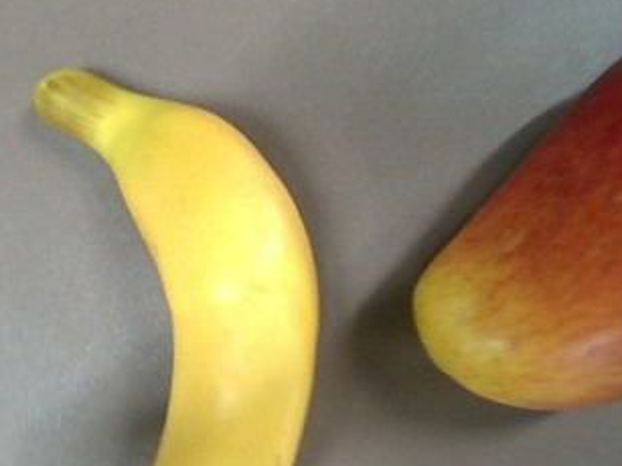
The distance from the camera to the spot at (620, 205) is 170 mm.
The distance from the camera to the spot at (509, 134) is 222 mm.
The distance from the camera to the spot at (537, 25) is 223 mm.
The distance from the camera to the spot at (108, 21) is 221 mm.
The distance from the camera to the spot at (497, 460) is 221 mm.
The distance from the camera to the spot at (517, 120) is 222 mm.
